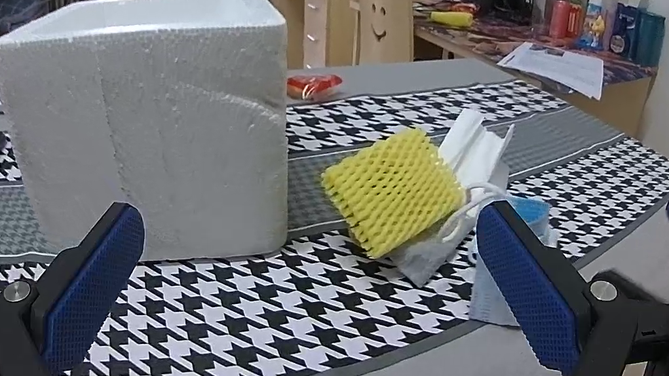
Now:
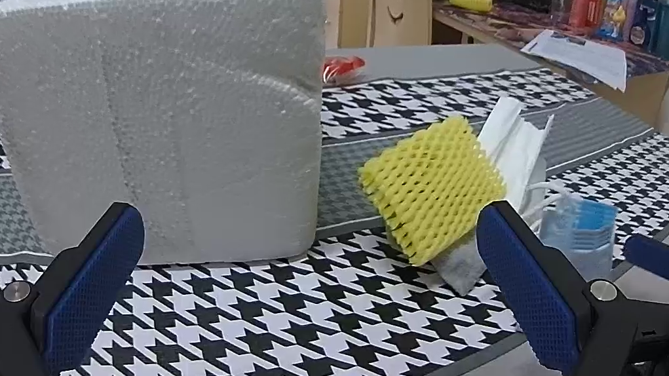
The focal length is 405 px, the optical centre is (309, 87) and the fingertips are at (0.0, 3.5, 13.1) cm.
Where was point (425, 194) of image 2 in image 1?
[381, 197]
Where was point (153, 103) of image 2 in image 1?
[144, 120]
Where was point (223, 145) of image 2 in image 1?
[203, 154]
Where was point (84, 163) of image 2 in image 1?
[87, 171]
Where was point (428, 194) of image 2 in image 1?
[384, 196]
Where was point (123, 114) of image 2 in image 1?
[119, 128]
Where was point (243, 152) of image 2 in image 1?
[220, 160]
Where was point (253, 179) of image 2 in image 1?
[229, 183]
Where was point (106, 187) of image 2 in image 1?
[105, 192]
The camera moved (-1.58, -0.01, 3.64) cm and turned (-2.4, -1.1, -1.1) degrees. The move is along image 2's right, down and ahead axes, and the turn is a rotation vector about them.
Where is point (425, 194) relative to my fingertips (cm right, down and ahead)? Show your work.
Same point in image 1: (381, 197)
Lens distortion: too large to triangulate
Estimated depth ≈ 21.7 cm
Right of the camera ≈ 6.6 cm
Down from the camera ≈ 6.1 cm
Offset = (right, down, depth) - fingertips = (6.6, 6.1, 21.7) - (0.0, 3.5, 13.1) = (6.6, 2.6, 8.6) cm
Between the fingers? no
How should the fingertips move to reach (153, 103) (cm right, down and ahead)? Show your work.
Same point in image 1: (144, 120)
Lens distortion: small
Corrected for the turn = (144, 120) rotated by (2.4, 1.1, 1.1) degrees = (153, 100)
Parallax in y = 100 - 103 = -3 px, too small to triangulate
Estimated depth ≈ 17.7 cm
Right of the camera ≈ -7.2 cm
Down from the camera ≈ 0.7 cm
Offset = (right, down, depth) - fingertips = (-7.2, 0.7, 17.7) - (0.0, 3.5, 13.1) = (-7.2, -2.8, 4.6) cm
Between the fingers? no
